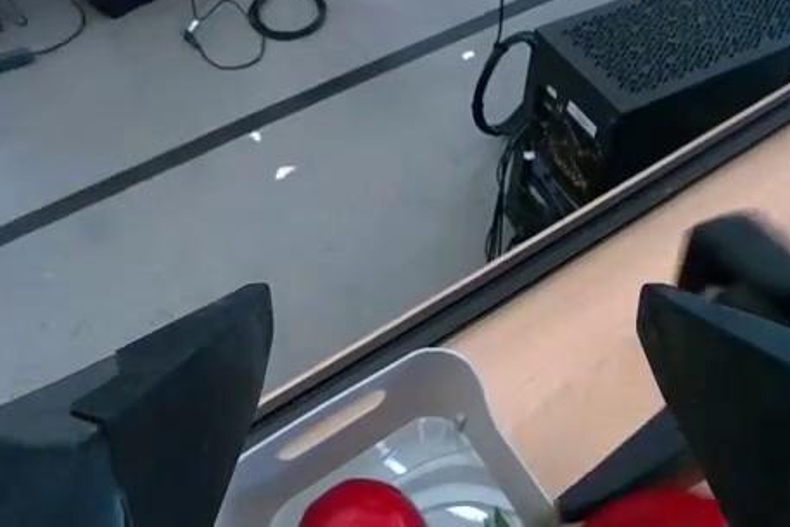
From the hand camera's perspective, the red round fruit near x=360, y=501 is offset from the gripper centerline by 16.0 cm down.
